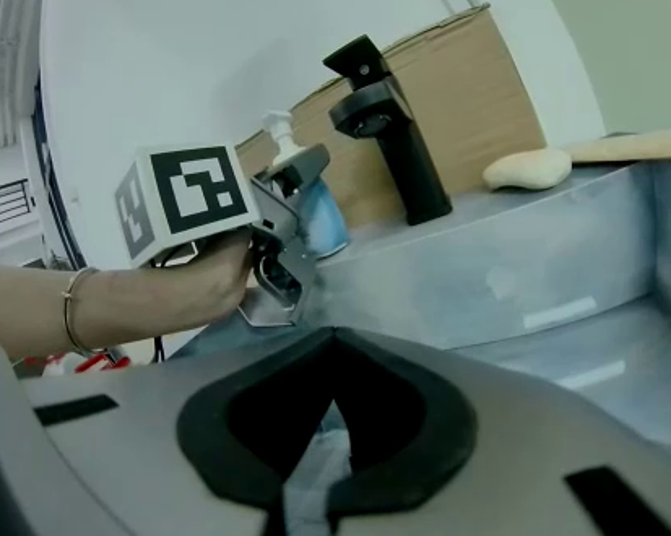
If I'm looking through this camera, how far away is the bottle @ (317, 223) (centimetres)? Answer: 24.6
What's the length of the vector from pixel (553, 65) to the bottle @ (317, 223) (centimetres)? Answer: 33.4
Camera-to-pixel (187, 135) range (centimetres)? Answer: 45.2
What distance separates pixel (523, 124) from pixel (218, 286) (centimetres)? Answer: 34.1
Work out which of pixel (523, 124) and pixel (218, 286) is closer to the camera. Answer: pixel (218, 286)
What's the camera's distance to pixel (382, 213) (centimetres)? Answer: 33.0
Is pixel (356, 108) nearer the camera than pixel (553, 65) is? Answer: Yep
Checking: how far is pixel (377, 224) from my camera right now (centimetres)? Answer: 29.4
